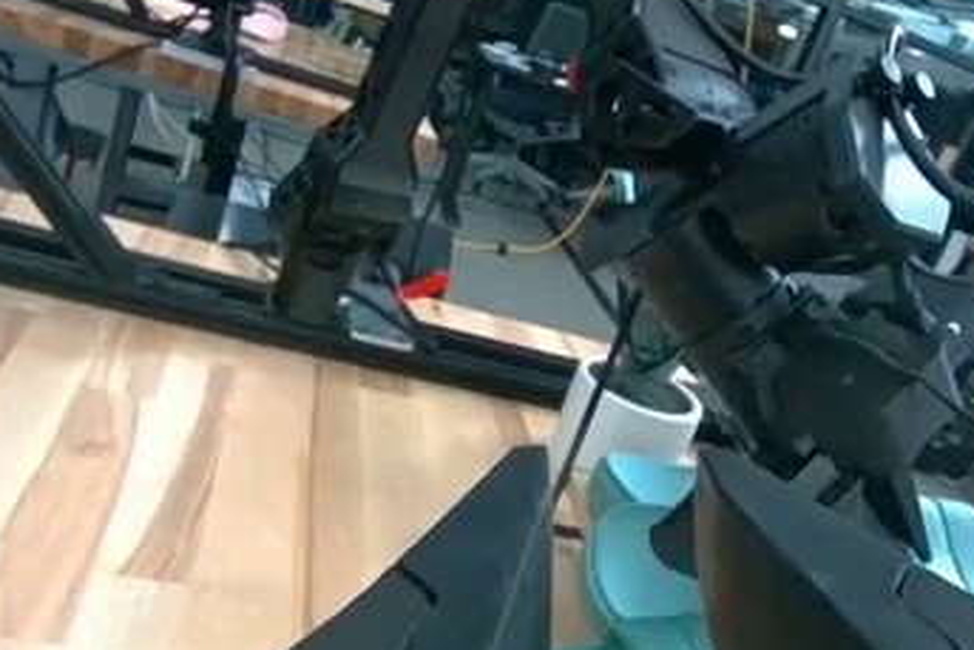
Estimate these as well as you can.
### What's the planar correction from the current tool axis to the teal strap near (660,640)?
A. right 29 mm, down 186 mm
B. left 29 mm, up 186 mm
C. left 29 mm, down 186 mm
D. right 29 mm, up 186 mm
A. right 29 mm, down 186 mm

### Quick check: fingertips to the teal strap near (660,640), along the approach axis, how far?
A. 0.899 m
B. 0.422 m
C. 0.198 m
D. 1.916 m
C. 0.198 m

